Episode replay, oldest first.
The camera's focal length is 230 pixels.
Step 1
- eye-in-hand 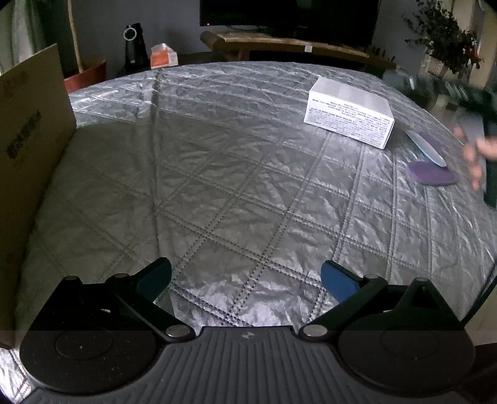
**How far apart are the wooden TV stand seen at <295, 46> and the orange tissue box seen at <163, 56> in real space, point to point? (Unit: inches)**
23.0

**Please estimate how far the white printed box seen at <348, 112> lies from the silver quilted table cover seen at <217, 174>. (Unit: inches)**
7.2

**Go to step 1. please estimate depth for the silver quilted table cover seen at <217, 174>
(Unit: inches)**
8.7

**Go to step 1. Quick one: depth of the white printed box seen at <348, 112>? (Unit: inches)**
10.1

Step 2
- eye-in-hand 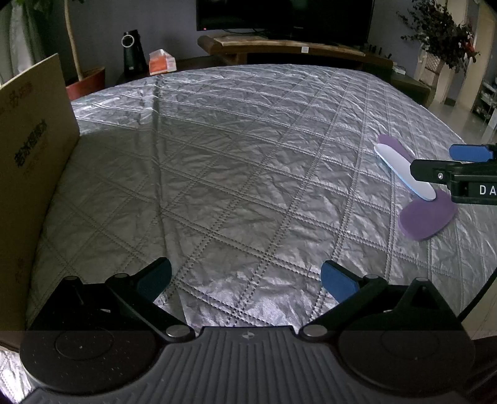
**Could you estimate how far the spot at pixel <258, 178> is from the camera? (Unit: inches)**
9.0

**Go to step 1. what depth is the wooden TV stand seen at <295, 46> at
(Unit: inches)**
33.0

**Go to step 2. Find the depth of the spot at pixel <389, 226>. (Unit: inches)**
7.6

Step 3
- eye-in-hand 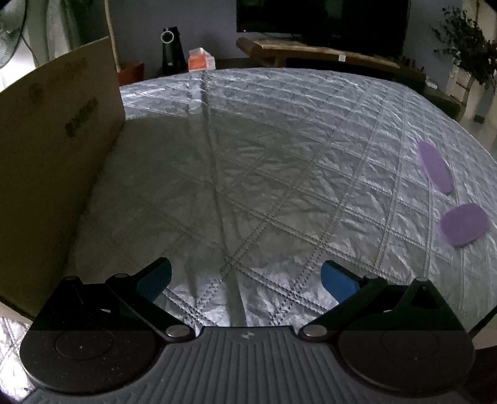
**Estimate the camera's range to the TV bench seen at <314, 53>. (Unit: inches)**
32.7

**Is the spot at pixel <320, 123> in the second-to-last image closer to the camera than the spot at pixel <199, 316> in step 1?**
No

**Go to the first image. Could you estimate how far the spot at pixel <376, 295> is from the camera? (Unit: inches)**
3.0

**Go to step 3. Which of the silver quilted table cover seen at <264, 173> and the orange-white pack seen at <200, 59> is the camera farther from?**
orange-white pack

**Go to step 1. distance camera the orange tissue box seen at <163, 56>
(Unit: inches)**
31.7

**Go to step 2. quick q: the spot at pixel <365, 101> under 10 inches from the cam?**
No

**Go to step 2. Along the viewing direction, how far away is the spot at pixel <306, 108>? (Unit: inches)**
13.6

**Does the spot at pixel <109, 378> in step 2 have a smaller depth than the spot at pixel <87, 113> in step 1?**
Yes

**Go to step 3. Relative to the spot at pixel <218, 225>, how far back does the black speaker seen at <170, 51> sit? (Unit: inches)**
26.7

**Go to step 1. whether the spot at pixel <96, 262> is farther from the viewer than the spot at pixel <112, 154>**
No

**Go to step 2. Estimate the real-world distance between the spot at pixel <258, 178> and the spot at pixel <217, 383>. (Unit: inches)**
7.8

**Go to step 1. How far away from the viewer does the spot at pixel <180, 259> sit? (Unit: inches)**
6.3

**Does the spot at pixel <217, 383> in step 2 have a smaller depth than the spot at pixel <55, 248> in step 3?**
Yes

